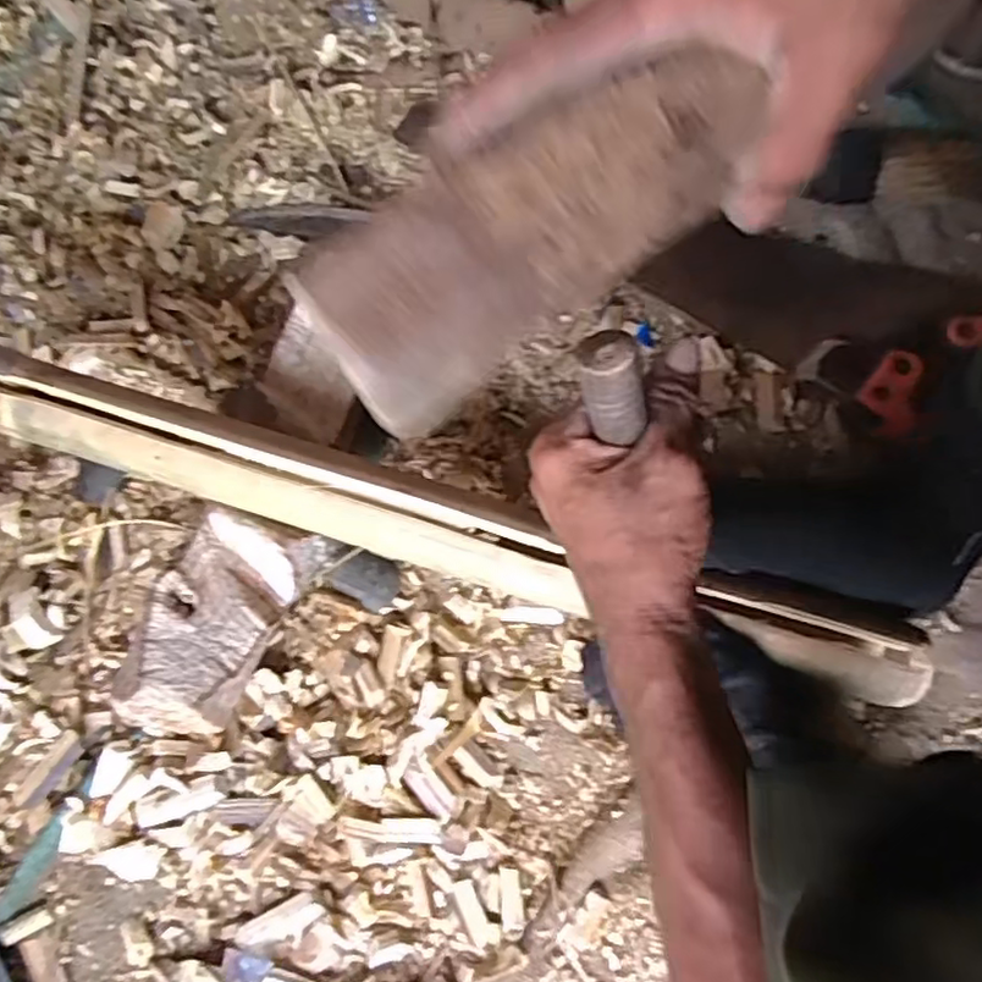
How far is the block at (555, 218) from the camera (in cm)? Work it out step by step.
Endpoints: (346, 381), (761, 70)
Real span ≈ 17.4 cm
Apparent span = √((761 - 346)² + (381 - 70)²) = 519 px
Focal length ≈ 770 px
Depth = focal length × real span / apparent span = 770 × 17.4 / 519 = 25.8 cm
